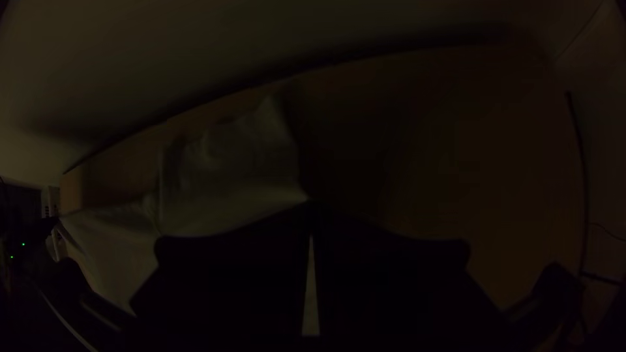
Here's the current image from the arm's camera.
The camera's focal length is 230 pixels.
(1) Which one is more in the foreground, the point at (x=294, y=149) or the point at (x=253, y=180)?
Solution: The point at (x=253, y=180).
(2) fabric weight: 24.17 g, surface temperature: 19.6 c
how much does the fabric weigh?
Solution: the fabric weighs 24.17 g.
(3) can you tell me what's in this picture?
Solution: it's a very dark wide-angle view of a crumpled piece of pale fabric on a brown surface, with the black gripper jaws at the bottom.
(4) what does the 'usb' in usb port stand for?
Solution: universal serial bus
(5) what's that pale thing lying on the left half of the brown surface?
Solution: a piece of light-coloured cloth
